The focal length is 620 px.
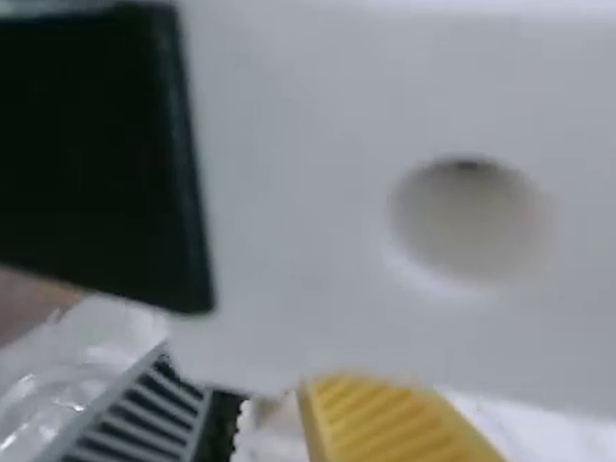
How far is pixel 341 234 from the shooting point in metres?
0.049

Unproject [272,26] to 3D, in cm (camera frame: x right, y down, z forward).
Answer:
(-0.2, -1.4, 4.2)

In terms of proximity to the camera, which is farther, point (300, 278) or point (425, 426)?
point (425, 426)

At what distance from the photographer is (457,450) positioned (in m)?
0.087

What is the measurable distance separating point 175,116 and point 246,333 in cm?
2.1

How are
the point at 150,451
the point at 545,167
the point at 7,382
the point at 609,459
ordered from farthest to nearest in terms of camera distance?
the point at 7,382 > the point at 609,459 > the point at 150,451 > the point at 545,167

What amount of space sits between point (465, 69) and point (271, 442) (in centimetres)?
17.2

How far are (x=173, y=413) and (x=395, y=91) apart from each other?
0.068 meters

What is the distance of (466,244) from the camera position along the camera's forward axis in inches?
1.85

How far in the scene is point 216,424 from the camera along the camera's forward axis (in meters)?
0.098

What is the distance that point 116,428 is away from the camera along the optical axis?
89 mm

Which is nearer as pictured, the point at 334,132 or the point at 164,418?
the point at 334,132

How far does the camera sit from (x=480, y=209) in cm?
4.5

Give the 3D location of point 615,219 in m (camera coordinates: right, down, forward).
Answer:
(0.021, -0.001, 0.043)

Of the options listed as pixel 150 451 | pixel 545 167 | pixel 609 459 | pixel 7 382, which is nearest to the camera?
pixel 545 167

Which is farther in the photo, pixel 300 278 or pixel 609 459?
pixel 609 459

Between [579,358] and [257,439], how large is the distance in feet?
0.523

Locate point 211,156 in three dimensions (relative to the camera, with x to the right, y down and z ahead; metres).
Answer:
(-0.008, -0.006, 0.048)

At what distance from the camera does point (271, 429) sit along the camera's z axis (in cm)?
19.4

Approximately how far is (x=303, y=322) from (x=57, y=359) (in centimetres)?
18.7

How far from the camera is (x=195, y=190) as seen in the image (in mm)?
50

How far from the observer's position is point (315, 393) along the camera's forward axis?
10.5 cm
